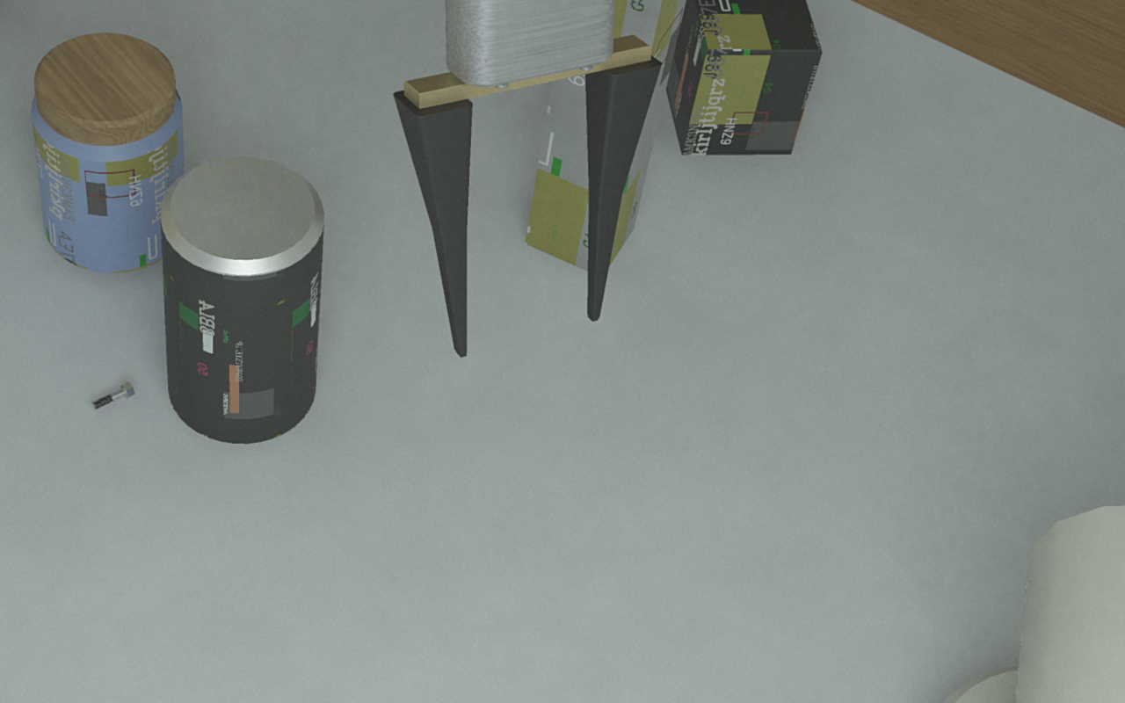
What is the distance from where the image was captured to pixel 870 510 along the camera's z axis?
2.922 feet

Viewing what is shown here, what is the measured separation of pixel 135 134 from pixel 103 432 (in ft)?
0.433

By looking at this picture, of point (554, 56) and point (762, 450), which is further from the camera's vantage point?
point (762, 450)

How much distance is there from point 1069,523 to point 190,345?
0.363 meters

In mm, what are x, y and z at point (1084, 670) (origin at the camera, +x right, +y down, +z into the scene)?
(179, 110, 671)

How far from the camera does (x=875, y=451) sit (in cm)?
91.3

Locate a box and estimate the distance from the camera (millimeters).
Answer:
(742, 76), 982 millimeters

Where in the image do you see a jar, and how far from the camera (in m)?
(106,148), 0.858 m

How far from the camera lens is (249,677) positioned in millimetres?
796

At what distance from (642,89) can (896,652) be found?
0.932 feet

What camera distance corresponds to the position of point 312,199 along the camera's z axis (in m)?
0.802

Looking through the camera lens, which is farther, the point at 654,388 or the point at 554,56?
the point at 654,388

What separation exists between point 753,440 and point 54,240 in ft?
1.111

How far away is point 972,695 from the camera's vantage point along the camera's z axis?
794 mm

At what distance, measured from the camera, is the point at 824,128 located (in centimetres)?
104.9

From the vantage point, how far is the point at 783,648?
838 mm

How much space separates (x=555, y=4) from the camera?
0.675 m

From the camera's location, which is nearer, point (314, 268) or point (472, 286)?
point (314, 268)

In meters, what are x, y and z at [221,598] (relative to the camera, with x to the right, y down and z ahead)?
(-0.143, 0.104, 0.818)
